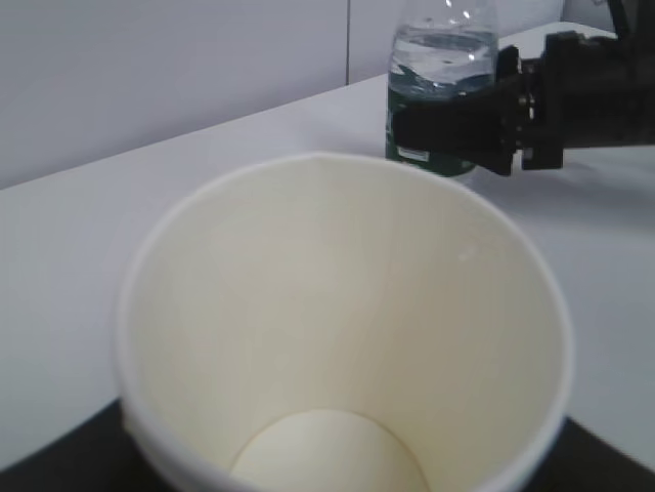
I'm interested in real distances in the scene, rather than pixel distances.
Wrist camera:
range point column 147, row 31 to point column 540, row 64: 281 mm
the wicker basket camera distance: Not in the image
